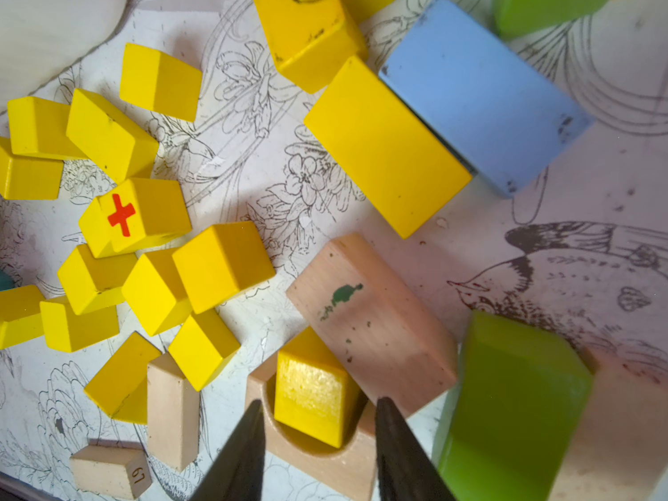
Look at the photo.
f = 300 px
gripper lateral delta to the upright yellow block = left: 0.004 metres
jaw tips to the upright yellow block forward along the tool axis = 0.019 metres
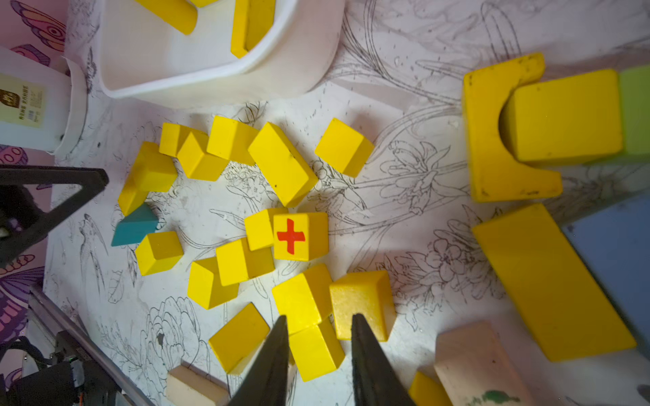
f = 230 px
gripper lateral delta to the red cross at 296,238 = left: 0.016 metres
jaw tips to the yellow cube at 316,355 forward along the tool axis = 0.032 metres
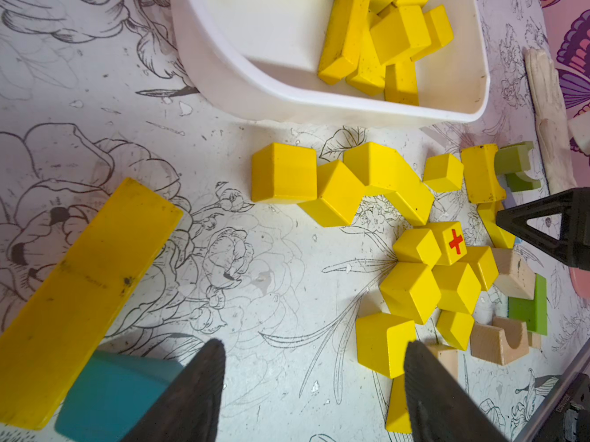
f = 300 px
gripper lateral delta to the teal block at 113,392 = left: 0.084 metres
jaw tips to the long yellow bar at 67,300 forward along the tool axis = 0.025 metres
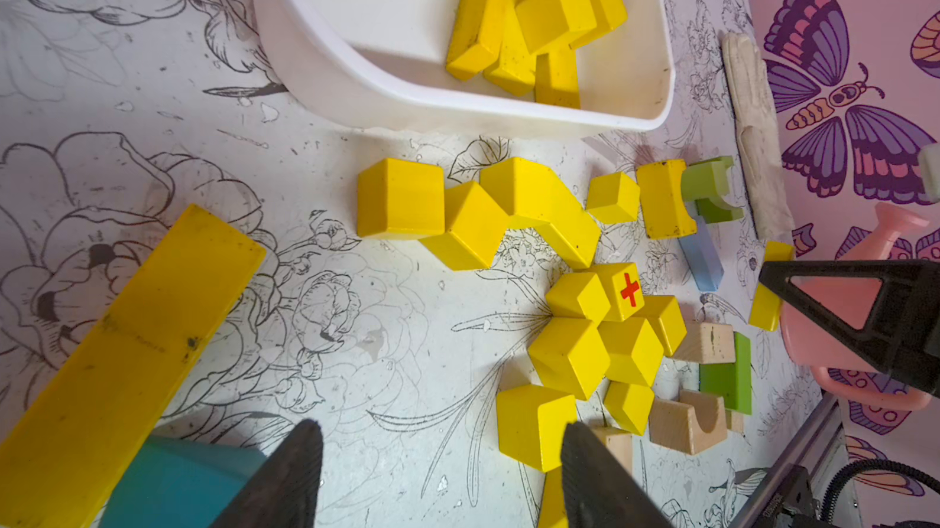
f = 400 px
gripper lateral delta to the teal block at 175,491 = left: 0.083 metres
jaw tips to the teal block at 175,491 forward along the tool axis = 0.012 metres
